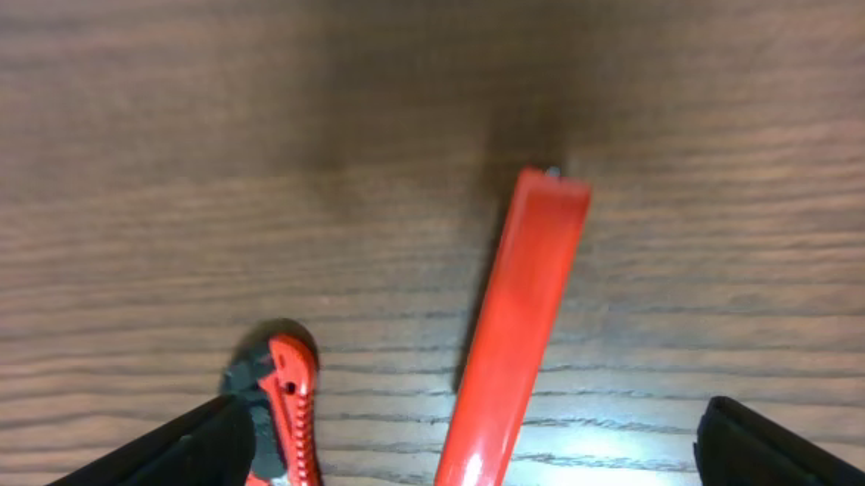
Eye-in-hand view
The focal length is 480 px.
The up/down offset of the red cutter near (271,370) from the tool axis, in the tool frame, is 41 mm down.
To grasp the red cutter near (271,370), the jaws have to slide left.
